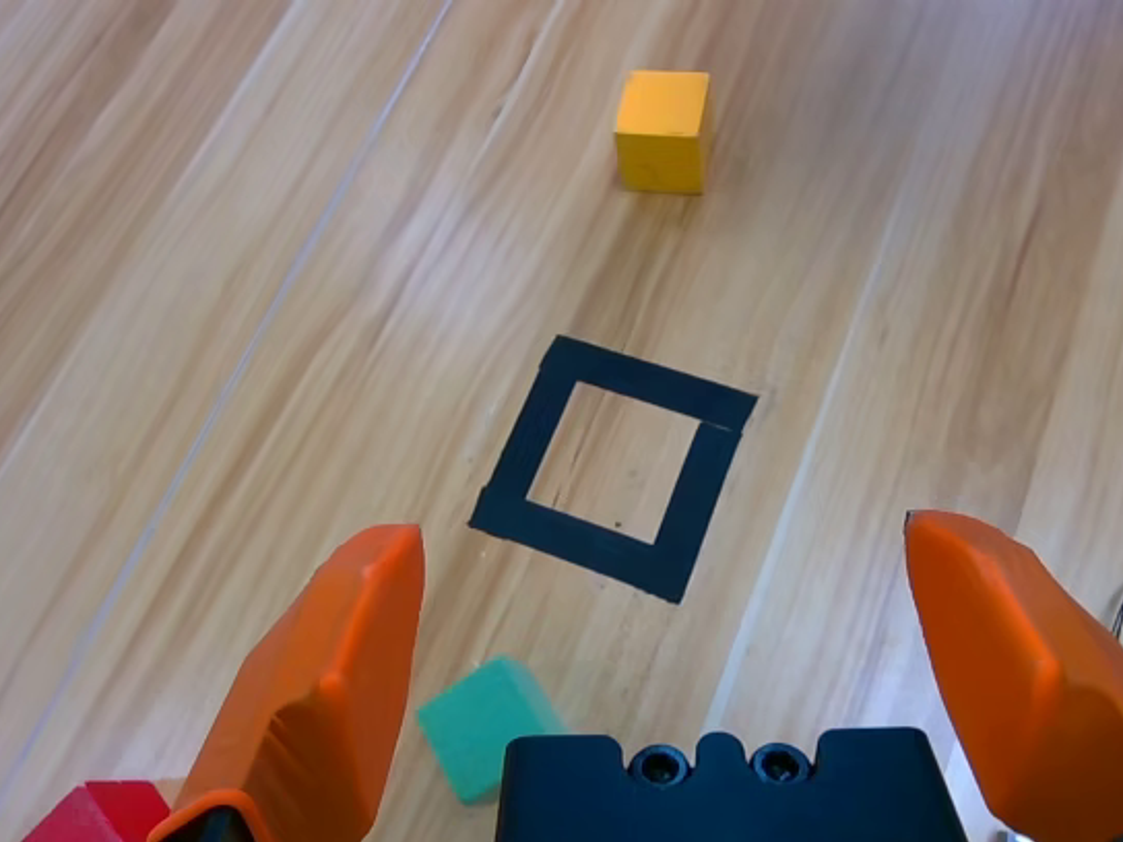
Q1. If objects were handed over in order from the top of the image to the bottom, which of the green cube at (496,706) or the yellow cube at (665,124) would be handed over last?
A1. the green cube

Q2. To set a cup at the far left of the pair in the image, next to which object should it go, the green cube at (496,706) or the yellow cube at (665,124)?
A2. the green cube

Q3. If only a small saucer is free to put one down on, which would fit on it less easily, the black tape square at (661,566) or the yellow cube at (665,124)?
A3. the black tape square

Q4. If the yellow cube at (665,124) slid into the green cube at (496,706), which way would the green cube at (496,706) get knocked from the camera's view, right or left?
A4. left

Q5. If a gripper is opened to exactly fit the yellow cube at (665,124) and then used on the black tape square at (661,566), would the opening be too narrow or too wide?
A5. too narrow

